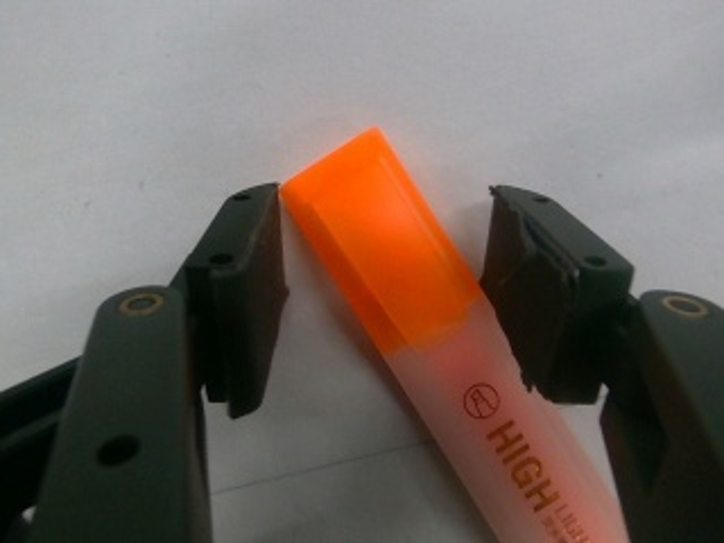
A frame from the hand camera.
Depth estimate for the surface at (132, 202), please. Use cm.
10.3
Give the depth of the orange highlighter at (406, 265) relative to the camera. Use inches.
3.7
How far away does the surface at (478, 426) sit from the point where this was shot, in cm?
9.5
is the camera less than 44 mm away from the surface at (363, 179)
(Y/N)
N
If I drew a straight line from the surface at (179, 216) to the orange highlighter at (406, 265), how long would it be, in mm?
49
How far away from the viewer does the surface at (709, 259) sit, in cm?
10.9
